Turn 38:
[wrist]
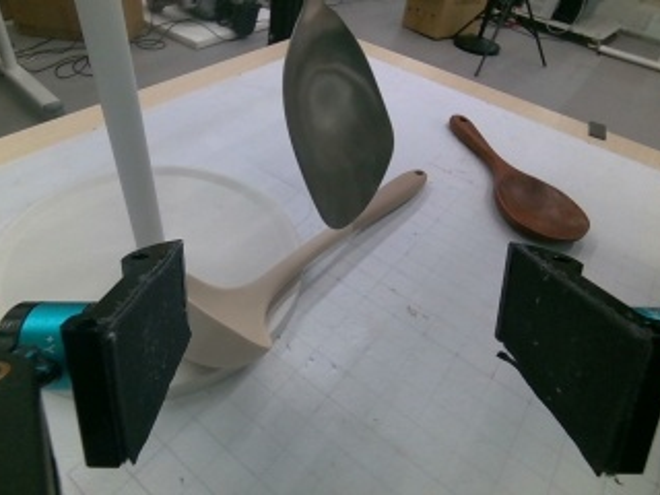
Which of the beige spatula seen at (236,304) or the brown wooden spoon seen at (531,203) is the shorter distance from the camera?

The beige spatula.

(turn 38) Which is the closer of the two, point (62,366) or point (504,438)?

Point (62,366).

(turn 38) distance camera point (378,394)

~264 mm.

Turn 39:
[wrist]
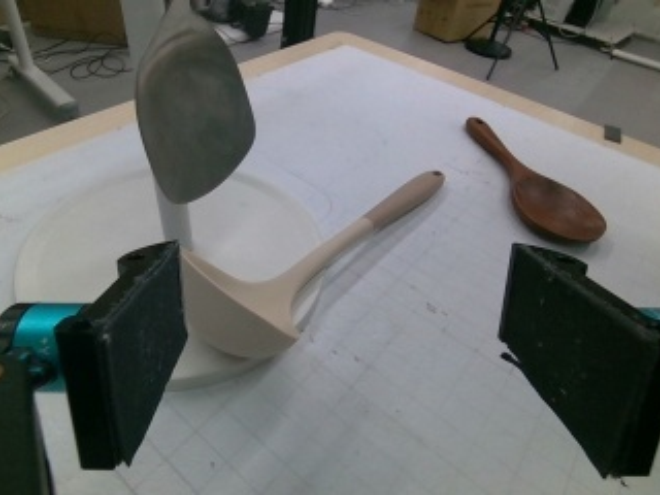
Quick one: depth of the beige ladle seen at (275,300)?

~292 mm.

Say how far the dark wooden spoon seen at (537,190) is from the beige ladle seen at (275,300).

~282 mm.

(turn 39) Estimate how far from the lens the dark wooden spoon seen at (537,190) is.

~431 mm.

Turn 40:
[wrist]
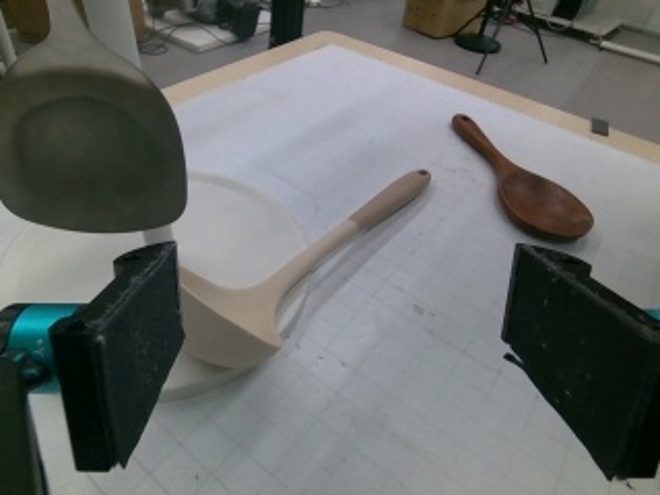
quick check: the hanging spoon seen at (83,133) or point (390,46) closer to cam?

The hanging spoon seen at (83,133).

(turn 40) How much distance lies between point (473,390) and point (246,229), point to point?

~191 mm.

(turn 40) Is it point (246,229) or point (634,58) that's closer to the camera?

Point (246,229).

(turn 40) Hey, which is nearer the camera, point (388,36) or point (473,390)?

Point (473,390).

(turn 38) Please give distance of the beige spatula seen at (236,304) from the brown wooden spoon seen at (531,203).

~285 mm.

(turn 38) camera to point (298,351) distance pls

~276 mm.

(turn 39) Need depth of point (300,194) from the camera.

~394 mm.

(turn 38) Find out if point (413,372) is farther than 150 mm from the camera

Yes.

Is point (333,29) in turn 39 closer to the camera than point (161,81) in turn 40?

No.

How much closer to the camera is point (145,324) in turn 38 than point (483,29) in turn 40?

2605 mm.

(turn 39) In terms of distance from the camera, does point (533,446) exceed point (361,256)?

No.

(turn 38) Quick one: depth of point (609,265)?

~388 mm.

